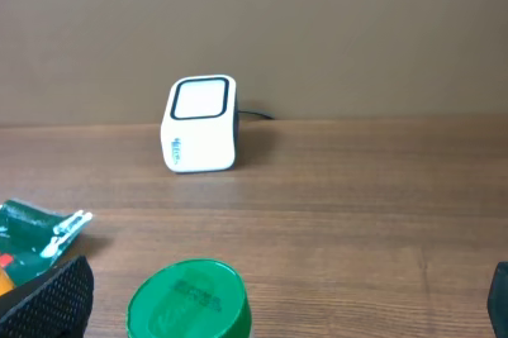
Query: From the camera's view, which way would the green ribbed lid at column 189, row 320 have to be slid to move it away from the gripper, right or left?
Result: left
Query: From the camera's view, to which side is the green ribbed lid at column 189, row 320 displaced from the gripper, left or right?
Result: left
